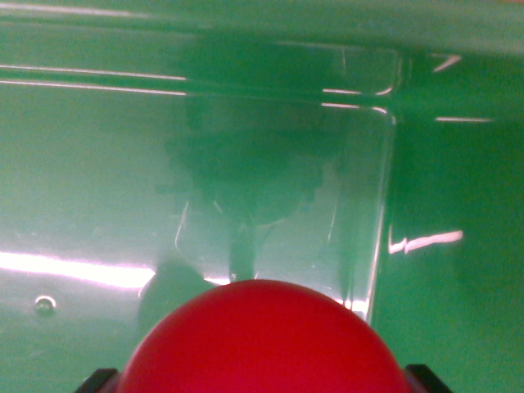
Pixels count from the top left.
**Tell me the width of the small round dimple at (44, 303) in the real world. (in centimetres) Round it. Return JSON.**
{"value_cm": 1}

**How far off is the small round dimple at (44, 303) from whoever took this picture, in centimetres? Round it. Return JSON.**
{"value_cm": 26}

